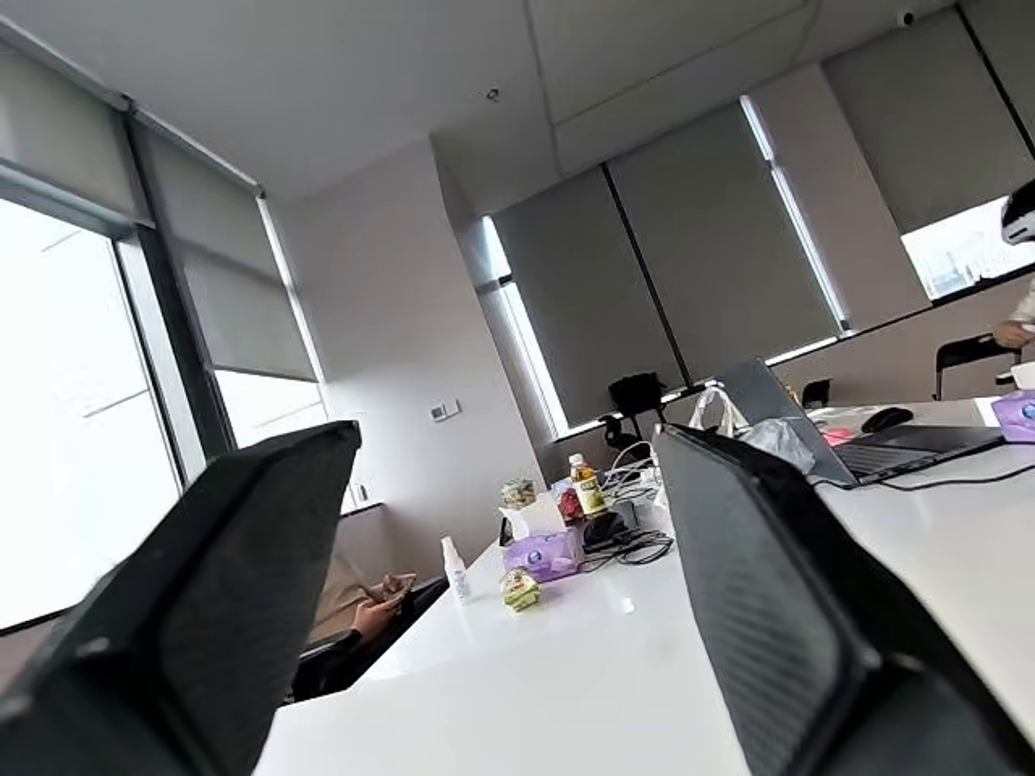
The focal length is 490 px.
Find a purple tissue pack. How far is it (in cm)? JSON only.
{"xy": [547, 556], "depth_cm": 83.4}
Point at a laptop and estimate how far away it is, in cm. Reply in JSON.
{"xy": [764, 396], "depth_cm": 86.0}
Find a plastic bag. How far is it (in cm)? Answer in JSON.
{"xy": [773, 437], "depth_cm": 85.7}
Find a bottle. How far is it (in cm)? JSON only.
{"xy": [584, 477], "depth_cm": 115.3}
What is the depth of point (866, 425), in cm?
109.3
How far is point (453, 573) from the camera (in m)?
0.887
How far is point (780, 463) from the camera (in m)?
0.069
